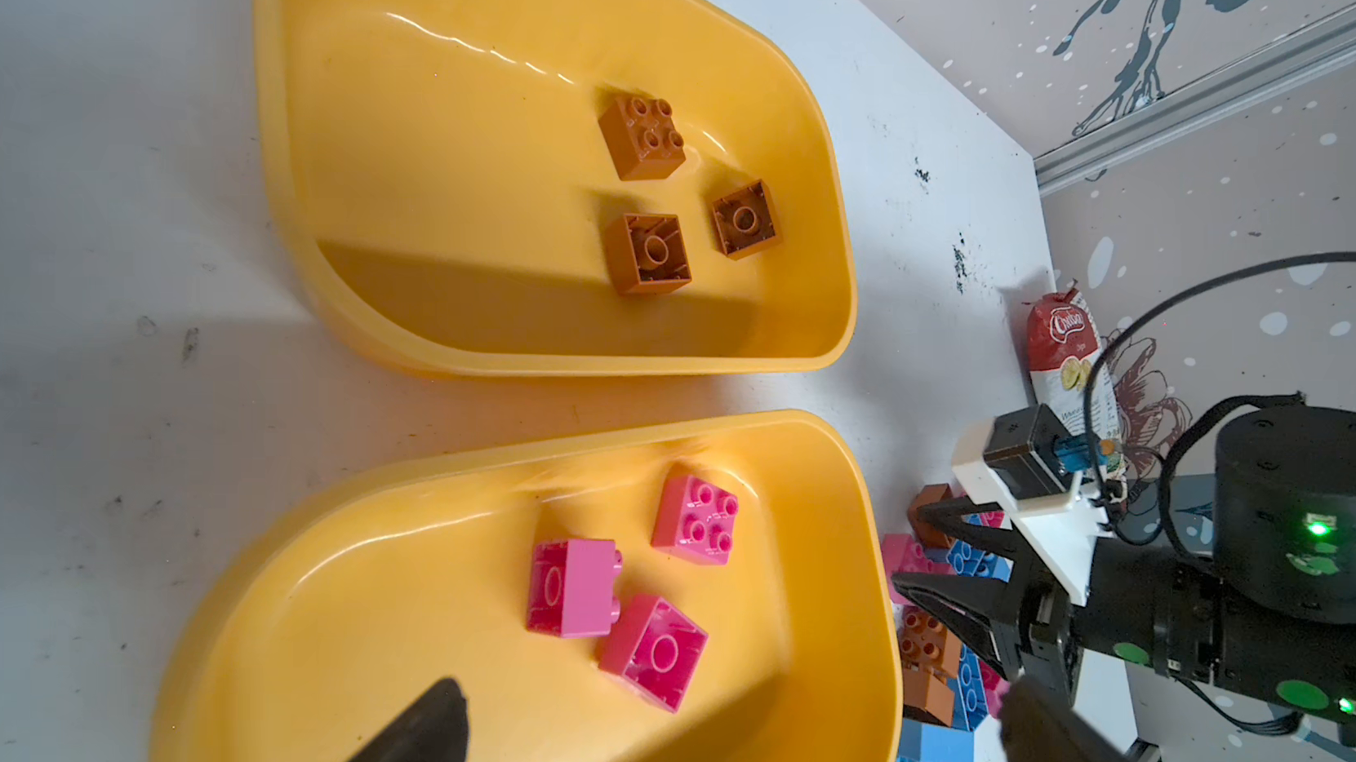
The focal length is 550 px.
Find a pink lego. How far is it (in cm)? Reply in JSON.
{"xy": [651, 653], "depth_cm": 21.9}
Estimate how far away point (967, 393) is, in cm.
50.7
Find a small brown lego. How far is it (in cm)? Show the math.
Location: (646, 143)
Opposite edges: (608, 148), (674, 124)
Size in the image = sqrt((674 - 608)^2 + (148 - 124)^2) = 70 px
Real size: about 3.6 cm
Distance = focal length * real size / size in the image = 550 * 3.6 / 70 = 28.3 cm
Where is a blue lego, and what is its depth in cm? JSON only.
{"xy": [934, 749], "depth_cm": 32.3}
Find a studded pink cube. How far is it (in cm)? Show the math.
Location: (695, 528)
Opposite edges: (659, 511), (732, 529)
Size in the image = sqrt((732 - 659)^2 + (529 - 511)^2) = 75 px
Real size: about 3.6 cm
Distance = focal length * real size / size in the image = 550 * 3.6 / 75 = 26.4 cm
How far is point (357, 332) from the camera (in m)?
0.144
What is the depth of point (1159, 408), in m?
0.695
